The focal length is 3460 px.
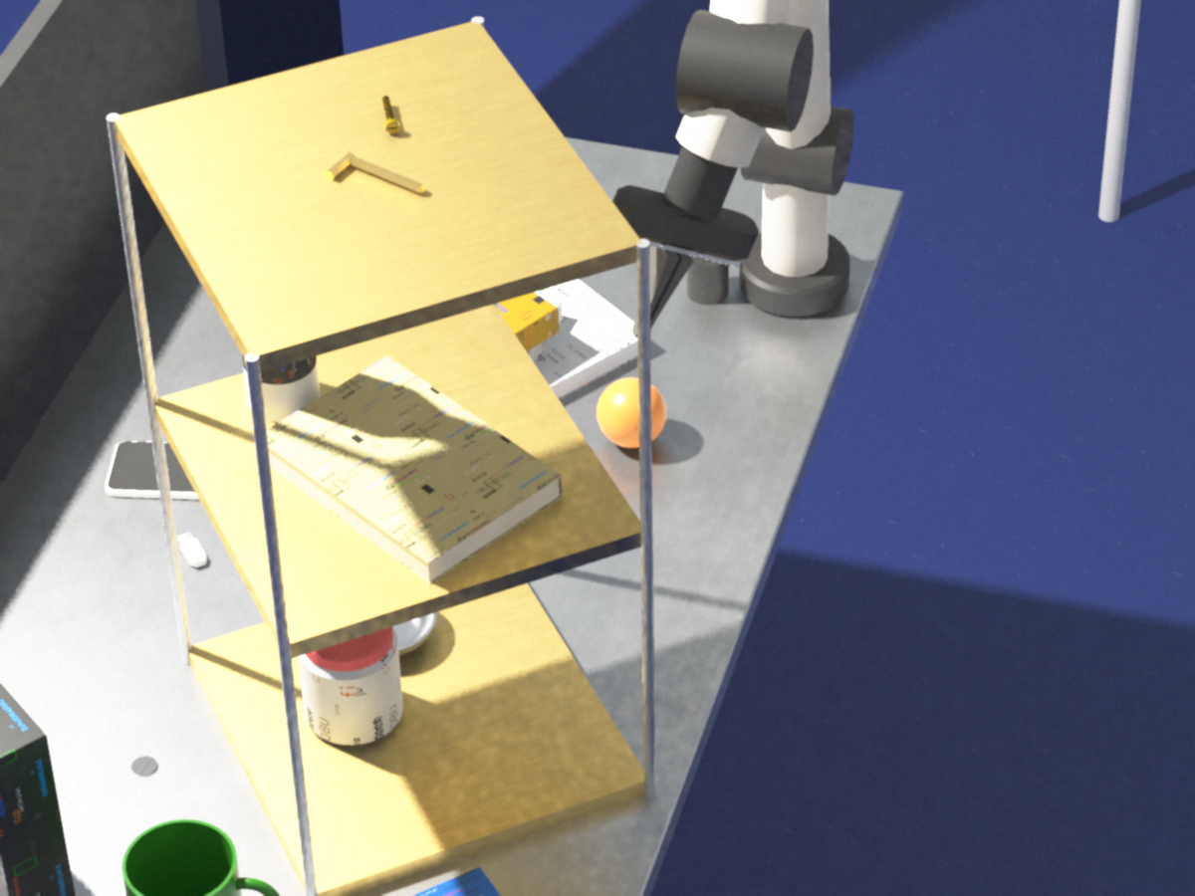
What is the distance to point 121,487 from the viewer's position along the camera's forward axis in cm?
320.8

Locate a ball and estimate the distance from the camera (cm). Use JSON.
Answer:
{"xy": [624, 412], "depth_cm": 320.5}

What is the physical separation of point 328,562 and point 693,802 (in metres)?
1.426

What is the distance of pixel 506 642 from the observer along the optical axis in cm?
303.5

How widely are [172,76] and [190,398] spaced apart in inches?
33.95

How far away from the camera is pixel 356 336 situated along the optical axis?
2.468m

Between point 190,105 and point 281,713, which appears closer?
point 190,105

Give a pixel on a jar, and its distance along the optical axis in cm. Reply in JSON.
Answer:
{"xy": [354, 688], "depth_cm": 289.3}

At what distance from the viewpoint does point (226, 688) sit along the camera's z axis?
2999 millimetres

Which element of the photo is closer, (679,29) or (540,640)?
(540,640)

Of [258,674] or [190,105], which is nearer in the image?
[190,105]

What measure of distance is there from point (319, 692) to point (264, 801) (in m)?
0.102

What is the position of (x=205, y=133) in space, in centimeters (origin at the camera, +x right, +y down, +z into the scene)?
(-29.9, -24.0, 263.9)

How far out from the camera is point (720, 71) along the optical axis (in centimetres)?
271.6

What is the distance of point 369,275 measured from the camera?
8.223 ft

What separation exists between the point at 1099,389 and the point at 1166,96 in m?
0.680

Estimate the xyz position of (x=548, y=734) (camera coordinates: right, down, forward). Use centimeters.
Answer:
(-4.2, 24.4, 295.1)

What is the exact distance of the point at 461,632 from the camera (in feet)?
9.991

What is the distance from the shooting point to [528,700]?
2.981 metres
